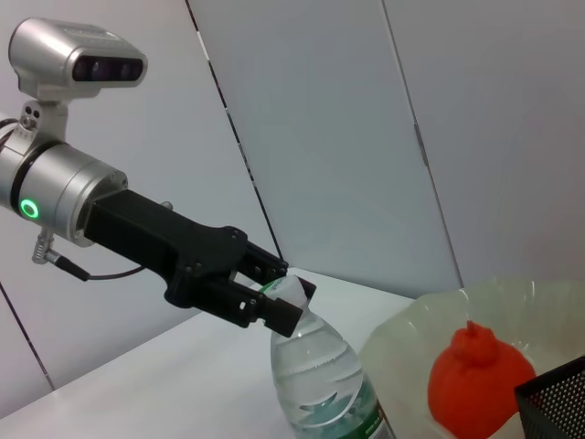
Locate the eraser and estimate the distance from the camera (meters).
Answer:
I can't spot any eraser.
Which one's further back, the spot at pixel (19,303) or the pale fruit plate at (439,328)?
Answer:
the spot at pixel (19,303)
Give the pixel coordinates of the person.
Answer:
I can't see the person here.
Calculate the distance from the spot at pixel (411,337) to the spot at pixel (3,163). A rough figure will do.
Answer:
around 0.37 meters
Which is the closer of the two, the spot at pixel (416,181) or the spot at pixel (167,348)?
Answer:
the spot at pixel (416,181)
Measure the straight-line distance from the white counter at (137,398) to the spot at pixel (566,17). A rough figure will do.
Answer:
around 0.61 meters
